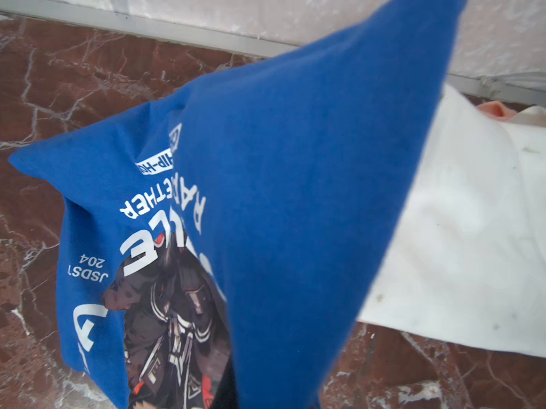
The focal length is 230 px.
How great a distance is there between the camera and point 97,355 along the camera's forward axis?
6.54 inches

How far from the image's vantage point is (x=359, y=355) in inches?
9.91

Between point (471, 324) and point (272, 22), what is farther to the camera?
point (272, 22)

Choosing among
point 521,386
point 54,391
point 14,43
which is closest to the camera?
point 54,391

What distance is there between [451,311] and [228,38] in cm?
35.5

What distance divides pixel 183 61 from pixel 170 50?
18 mm

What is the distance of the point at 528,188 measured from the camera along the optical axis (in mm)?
235

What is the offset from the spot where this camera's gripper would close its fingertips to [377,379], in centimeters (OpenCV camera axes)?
(11.8, 12.5, 15.9)

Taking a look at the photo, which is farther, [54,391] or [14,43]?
[14,43]

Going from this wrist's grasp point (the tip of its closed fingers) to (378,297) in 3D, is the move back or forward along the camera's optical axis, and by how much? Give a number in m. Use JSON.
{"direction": "forward", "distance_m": 0.117}

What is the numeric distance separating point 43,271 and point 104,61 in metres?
0.209

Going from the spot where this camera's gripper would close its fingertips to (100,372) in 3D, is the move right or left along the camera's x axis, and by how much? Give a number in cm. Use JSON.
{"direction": "left", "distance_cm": 12.6}

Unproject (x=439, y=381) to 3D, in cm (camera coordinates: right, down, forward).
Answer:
(18.2, 18.3, 26.5)

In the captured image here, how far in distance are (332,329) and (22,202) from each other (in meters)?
0.300

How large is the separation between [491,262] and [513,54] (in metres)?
0.243

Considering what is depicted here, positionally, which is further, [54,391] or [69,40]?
[69,40]

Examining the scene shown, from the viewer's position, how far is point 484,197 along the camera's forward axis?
8.88 inches

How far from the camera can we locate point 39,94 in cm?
22.2

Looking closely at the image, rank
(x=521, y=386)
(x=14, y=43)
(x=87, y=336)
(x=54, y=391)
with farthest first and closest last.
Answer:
(x=521, y=386) > (x=14, y=43) > (x=54, y=391) > (x=87, y=336)

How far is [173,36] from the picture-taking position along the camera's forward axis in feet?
0.863

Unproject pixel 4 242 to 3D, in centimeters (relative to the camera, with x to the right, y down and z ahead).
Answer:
(-25.9, 3.4, 20.5)

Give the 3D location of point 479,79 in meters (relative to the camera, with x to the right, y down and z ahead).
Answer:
(0.278, -0.159, 0.331)

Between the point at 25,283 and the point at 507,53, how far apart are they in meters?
0.575

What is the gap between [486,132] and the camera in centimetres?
21.7

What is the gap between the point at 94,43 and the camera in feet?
0.768

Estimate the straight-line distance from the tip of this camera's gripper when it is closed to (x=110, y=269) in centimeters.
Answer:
15.4

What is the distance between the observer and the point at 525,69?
0.313 meters
